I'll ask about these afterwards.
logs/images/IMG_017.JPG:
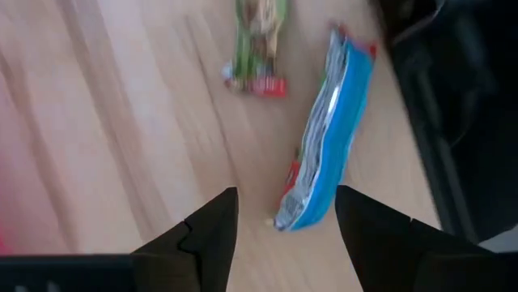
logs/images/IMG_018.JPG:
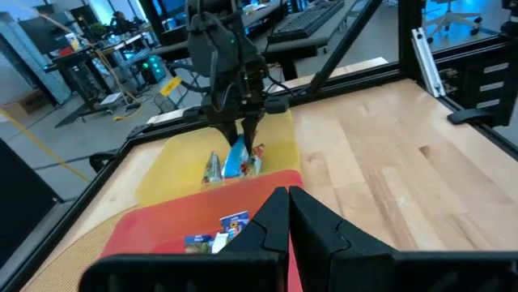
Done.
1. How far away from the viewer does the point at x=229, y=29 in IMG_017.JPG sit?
Approximately 15.2 cm.
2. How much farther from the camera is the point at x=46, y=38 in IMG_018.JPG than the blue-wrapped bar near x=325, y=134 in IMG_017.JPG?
377.9 cm.
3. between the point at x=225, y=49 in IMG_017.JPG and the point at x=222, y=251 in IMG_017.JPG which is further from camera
The point at x=225, y=49 in IMG_017.JPG.
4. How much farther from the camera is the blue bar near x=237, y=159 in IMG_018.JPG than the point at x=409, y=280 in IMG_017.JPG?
38.3 cm.
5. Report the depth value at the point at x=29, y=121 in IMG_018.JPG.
Approximately 463.0 cm.
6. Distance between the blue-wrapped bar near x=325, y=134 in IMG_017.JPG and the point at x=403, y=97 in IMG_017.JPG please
Approximately 6.0 cm.
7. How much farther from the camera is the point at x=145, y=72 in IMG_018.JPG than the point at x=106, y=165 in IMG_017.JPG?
458.0 cm.
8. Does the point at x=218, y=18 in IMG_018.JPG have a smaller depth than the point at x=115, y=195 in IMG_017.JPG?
No.
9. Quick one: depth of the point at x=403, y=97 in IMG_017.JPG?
Approximately 15.4 cm.
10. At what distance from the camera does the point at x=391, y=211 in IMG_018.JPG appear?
Approximately 32.9 cm.
